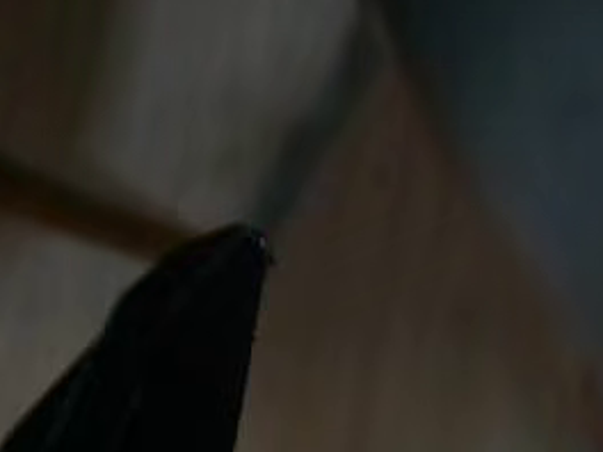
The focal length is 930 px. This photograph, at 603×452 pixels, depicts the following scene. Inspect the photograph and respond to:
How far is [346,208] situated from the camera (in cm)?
55.3

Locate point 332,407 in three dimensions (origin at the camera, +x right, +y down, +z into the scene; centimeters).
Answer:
(1.9, 10.4, 54.6)

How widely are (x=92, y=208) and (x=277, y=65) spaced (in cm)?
15.4

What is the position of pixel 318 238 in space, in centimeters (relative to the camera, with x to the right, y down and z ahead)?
(1.1, 0.7, 55.7)

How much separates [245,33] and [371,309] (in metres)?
0.186

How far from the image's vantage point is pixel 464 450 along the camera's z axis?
0.520m

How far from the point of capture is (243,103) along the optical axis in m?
0.576

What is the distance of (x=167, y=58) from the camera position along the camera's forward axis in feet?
1.949

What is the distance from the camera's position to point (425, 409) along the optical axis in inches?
20.83

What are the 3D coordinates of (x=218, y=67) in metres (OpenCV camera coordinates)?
(-0.049, -0.098, 0.583)

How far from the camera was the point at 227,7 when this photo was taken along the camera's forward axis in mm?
582

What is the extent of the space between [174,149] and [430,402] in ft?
0.715

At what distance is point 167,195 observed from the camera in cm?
58.7

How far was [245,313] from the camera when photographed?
11.3 centimetres

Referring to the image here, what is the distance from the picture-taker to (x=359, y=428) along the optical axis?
1.774 ft
